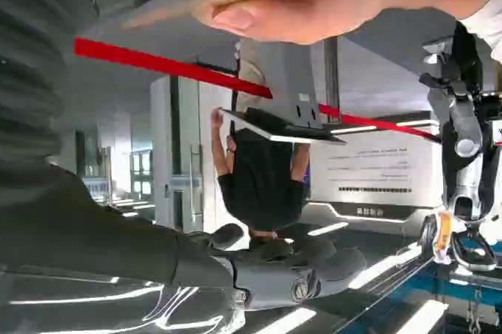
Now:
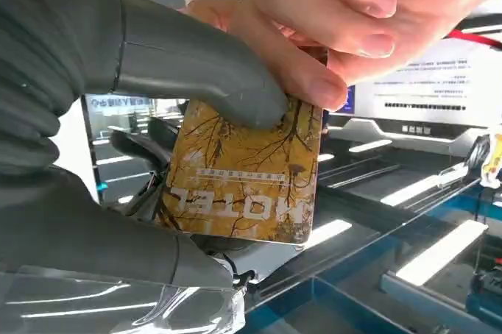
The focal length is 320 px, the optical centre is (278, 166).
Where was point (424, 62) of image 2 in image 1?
[370, 150]
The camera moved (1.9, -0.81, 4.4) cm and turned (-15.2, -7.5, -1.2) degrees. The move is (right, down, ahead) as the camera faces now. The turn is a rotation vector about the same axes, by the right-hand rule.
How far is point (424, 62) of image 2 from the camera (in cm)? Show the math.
In image 1: (370, 150)
Lens distortion: small
With the camera's turn undone = (370, 150) rotated by (15.2, 7.5, 1.2) degrees = (425, 61)
Disparity in x = 425 - 424 = 1 px, too small to triangulate
Estimated depth ≈ 702.6 cm
